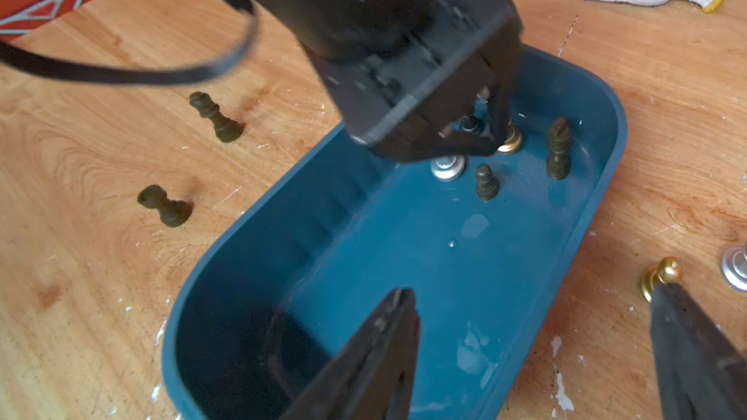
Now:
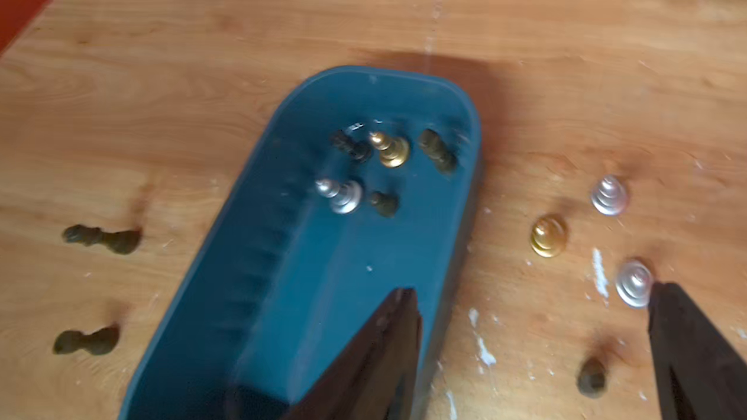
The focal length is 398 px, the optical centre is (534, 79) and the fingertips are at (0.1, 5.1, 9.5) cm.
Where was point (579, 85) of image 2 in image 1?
[716, 141]
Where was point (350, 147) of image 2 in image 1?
[467, 115]
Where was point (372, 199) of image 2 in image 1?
[477, 175]
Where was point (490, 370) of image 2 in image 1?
[565, 417]
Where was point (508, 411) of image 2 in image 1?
out of view
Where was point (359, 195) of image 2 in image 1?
[460, 166]
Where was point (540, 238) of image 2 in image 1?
[648, 286]
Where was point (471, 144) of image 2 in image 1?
[596, 156]
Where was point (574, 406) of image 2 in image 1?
out of view
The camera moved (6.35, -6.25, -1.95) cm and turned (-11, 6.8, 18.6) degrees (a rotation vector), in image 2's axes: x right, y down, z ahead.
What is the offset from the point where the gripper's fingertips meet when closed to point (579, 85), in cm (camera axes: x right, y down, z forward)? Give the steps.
Same point in image 1: (716, 141)
Lens distortion: small
Corrected for the turn = (716, 141) rotated by (11, -6.8, -18.6) degrees = (660, 13)
Disparity in x = 660 - 579 = 81 px
Pixels from centre = 660 - 534 = 126 px
Depth = (focal length * move right - pixels from centre * move ahead) / disparity = (398 * 6.35 - 126 * (-1.95)) / 81 = (2527.3 - (-245.7)) / 81 = 2773 / 81 = 34.2 cm
Right of the camera = (x - centre x) * depth / focal length = (579 - 534) * 34.2 / 398 = 3.9 cm
Down from the camera = (y - centre y) * depth / focal length = (85 - 79) * 34.2 / 398 = 0.5 cm
Offset = (right, down, depth) - fingertips = (3.9, 0.5, 34.2) - (0.1, 5.1, 9.5) = (3.8, -4.6, 24.7) cm
Between the fingers? no
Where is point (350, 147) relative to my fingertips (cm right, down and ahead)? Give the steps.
Same point in image 1: (467, 115)
Lens distortion: small
Corrected for the turn = (467, 115) rotated by (11, -6.8, -18.6) degrees = (421, 67)
Disparity in y = 67 - 147 = -80 px
Pixels from centre = 67 - 79 = -12 px
Depth = (focal length * move down - pixels from centre * move ahead) / disparity = (398 * (-6.25) - (-12) * (-1.95)) / (-80) = (-2487.5 - 23.4) / (-80) = -2510.9 / (-80) = 31.4 cm
Right of the camera: about -14.5 cm
Down from the camera: about 5.0 cm
Offset = (right, down, depth) - fingertips = (-14.5, 5.0, 31.4) - (0.1, 5.1, 9.5) = (-14.6, -0.1, 21.9) cm
Between the fingers? no
